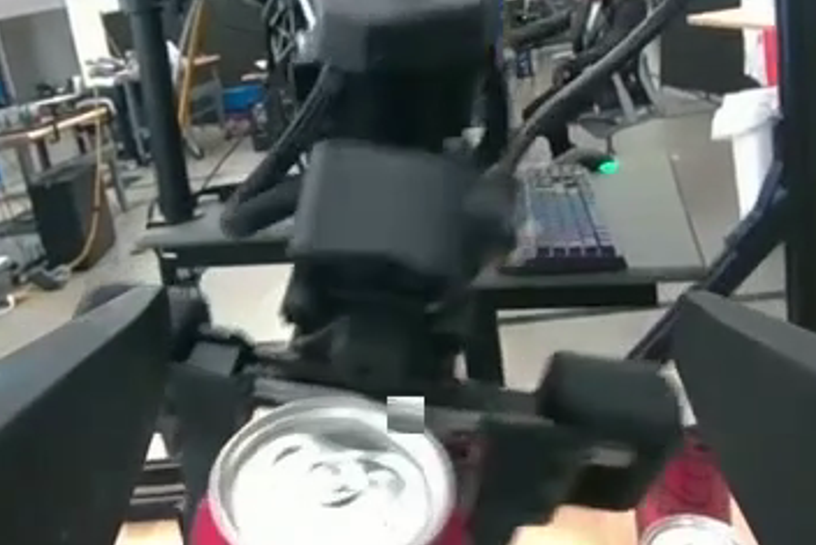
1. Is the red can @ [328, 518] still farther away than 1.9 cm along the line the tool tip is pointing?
Yes.
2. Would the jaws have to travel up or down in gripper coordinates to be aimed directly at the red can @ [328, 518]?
Down.
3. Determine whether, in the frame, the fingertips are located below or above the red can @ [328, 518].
Above.
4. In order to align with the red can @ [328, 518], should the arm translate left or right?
Left.
